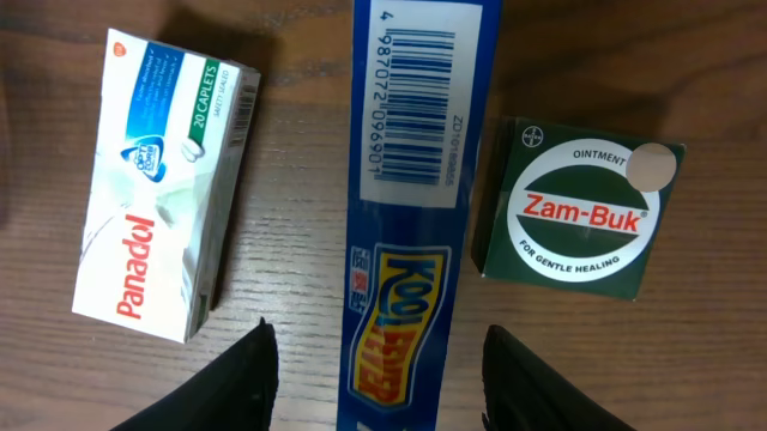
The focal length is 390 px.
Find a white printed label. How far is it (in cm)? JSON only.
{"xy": [424, 31], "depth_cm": 6.5}
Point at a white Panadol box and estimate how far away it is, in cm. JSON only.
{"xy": [176, 95], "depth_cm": 14.3}
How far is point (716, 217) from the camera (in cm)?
16.9
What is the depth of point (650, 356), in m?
0.185
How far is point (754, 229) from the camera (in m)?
0.169
